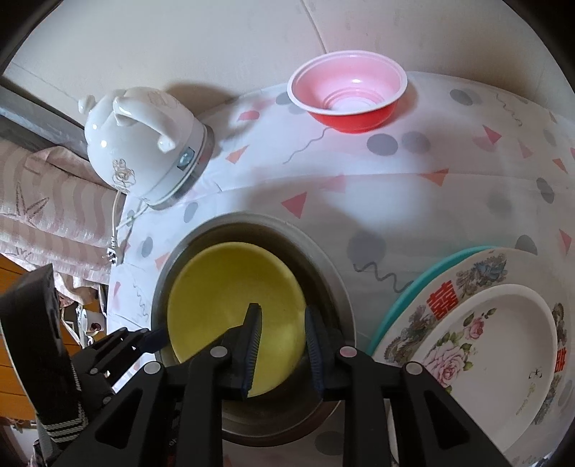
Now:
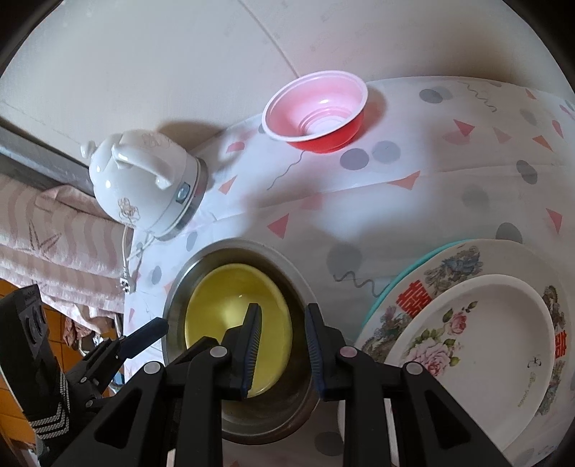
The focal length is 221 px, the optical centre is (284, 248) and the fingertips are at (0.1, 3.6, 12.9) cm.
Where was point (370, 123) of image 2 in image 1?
[400, 112]
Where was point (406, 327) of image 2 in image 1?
[434, 329]
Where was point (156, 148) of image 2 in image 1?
[163, 107]
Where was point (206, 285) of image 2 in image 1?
[205, 264]
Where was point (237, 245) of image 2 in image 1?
[250, 220]
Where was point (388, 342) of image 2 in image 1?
[412, 342]
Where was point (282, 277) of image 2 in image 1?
[302, 259]
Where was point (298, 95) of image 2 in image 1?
[328, 70]
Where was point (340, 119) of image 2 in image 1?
[368, 102]
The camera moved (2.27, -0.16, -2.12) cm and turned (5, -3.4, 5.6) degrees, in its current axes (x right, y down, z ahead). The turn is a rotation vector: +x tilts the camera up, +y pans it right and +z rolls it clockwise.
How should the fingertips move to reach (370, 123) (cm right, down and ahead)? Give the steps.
Same point in image 1: (400, 112)
Lens distortion: too large to triangulate
Estimated depth ≈ 19.5 cm
Right of the camera ≈ 9.1 cm
Down from the camera ≈ -13.3 cm
Offset = (right, down, depth) - fingertips = (9.1, -13.3, 19.5) - (0.1, 3.6, 12.9) = (9.0, -16.9, 6.6) cm
Between the fingers? no
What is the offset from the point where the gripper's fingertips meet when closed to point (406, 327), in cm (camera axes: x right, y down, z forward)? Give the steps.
Same point in image 1: (434, 329)
Lens distortion: too large to triangulate
Estimated depth ≈ 11.7 cm
Right of the camera ≈ 7.7 cm
Down from the camera ≈ 5.0 cm
Offset = (right, down, depth) - fingertips = (7.7, 5.0, 11.7) - (0.1, 3.6, 12.9) = (7.6, 1.4, -1.2) cm
Between the fingers? no
